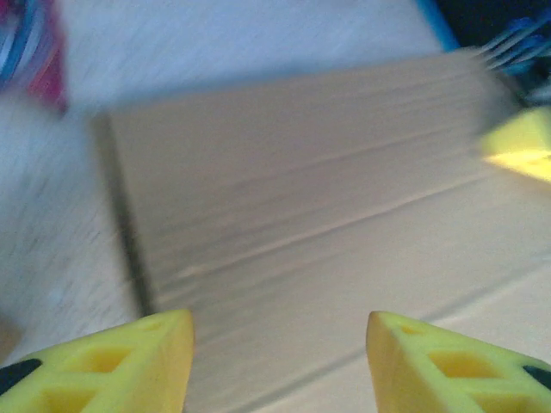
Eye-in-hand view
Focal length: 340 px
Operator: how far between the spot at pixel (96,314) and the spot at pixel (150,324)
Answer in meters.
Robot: 0.132
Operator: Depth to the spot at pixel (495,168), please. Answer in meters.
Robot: 0.273
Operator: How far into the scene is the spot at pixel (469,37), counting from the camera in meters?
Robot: 0.626
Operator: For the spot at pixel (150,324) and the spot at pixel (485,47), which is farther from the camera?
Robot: spot at pixel (485,47)
